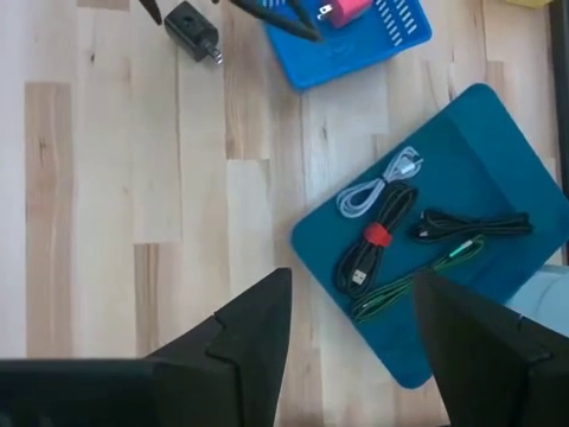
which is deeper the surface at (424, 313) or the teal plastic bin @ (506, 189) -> That would be the teal plastic bin @ (506, 189).
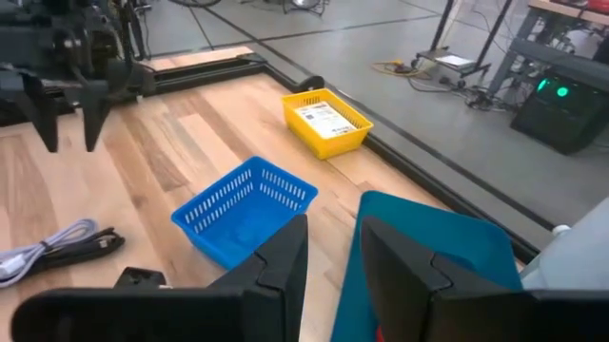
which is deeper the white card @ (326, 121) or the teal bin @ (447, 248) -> That would be the white card.
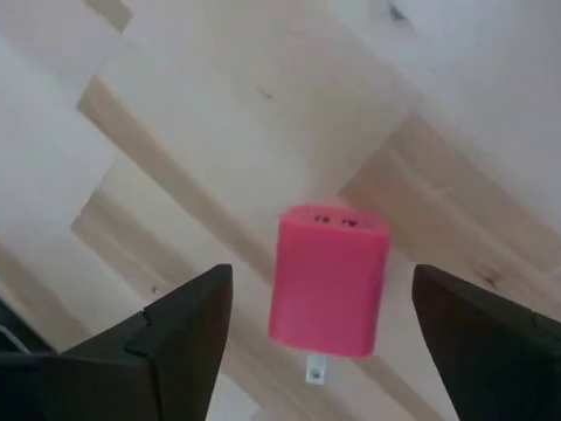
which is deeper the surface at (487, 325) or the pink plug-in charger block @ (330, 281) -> That would be the pink plug-in charger block @ (330, 281).
